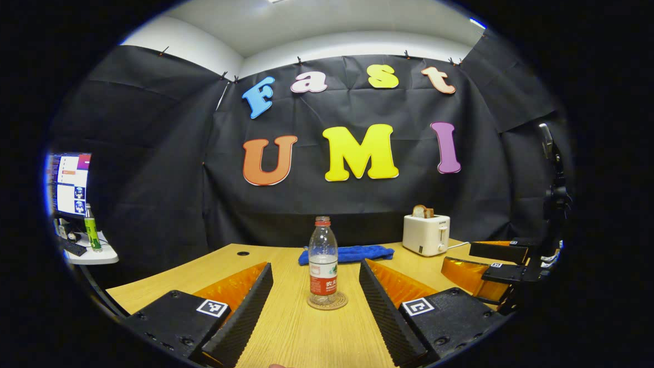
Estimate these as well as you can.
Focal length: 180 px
The folded blue cloth at [347, 254] appears at a camera distance of 0.557 m.
Between the white toaster at [425, 235] and the folded blue cloth at [347, 254], the distance is 0.279 m.
The depth of the round coaster at [327, 302] is 0.268 m.
Judging by eye, pixel [241, 299] is 0.076 m from the camera.
Along the optical axis, pixel [274, 78] is offset behind the white toaster at [425, 235] by 0.479 m.
In the real scene, pixel [274, 78] and the round coaster at [327, 302] are separated by 1.342 m, point to point.
From the camera's viewpoint, the closer of pixel [310, 134] and pixel [229, 80] is pixel [310, 134].
The depth of pixel [204, 91] is 0.835 m.
